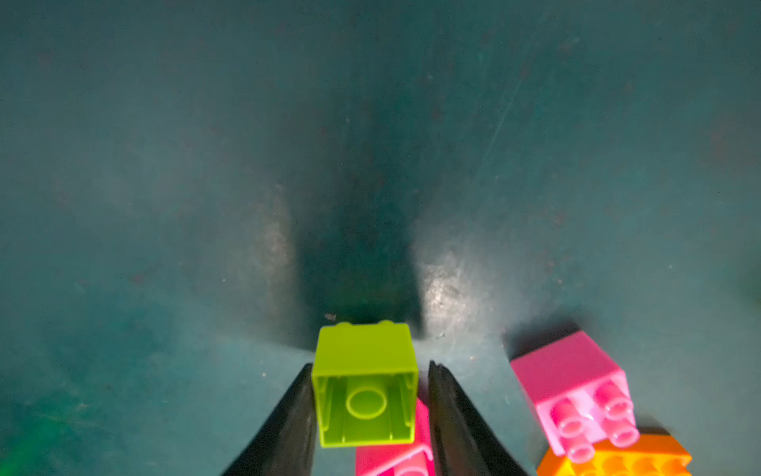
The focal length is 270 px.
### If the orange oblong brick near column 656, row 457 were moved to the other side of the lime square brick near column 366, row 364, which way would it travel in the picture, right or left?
Left

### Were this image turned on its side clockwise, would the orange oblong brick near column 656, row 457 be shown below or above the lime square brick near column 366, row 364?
Below

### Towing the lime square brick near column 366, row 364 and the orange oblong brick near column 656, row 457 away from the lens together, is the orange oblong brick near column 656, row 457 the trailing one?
No

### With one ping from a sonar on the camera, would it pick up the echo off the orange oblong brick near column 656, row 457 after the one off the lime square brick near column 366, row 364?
Yes

